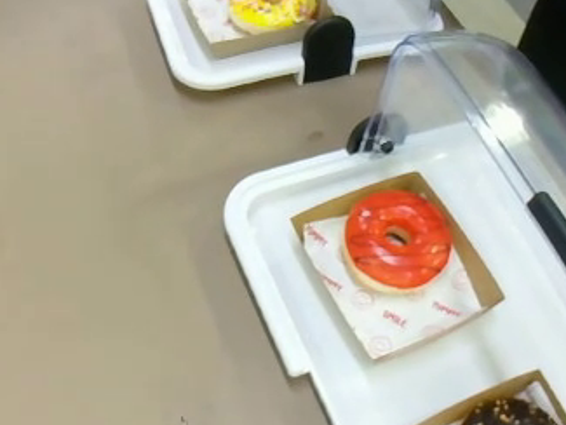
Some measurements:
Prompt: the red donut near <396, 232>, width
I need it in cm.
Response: Roughly 8.7 cm

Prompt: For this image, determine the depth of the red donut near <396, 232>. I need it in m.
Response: Roughly 0.521 m

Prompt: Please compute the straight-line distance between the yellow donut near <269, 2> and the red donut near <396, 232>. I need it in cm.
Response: Roughly 31.4 cm

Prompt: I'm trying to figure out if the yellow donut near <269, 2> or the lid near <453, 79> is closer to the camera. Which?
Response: The lid

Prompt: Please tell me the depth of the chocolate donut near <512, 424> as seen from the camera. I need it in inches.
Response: Roughly 17.9 in

